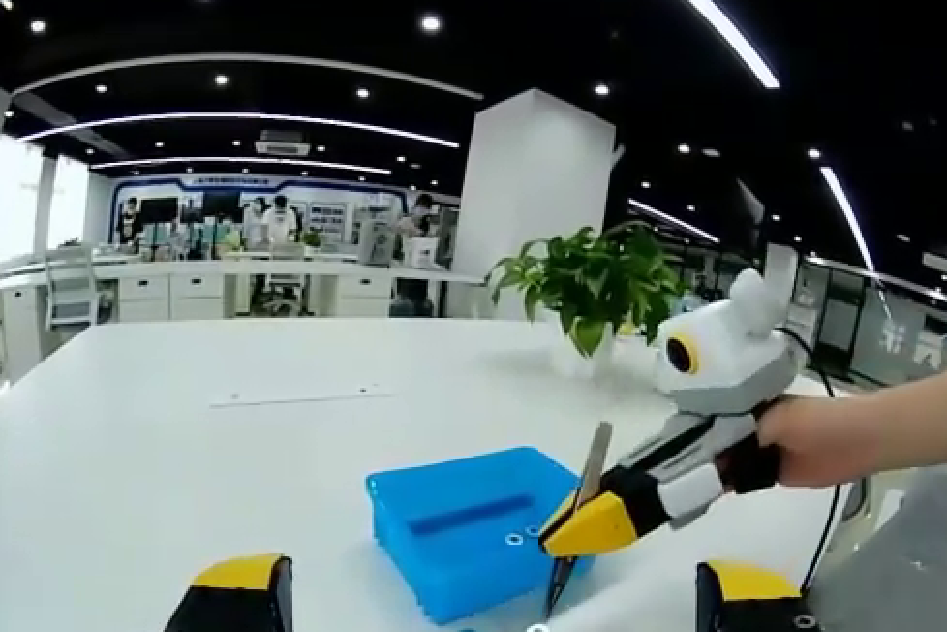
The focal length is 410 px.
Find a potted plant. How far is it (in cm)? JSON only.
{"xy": [607, 280], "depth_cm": 71.7}
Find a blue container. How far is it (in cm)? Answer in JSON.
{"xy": [444, 516], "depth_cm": 32.6}
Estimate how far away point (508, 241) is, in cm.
289.8
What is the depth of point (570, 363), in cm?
85.9
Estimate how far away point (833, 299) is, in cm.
401.9
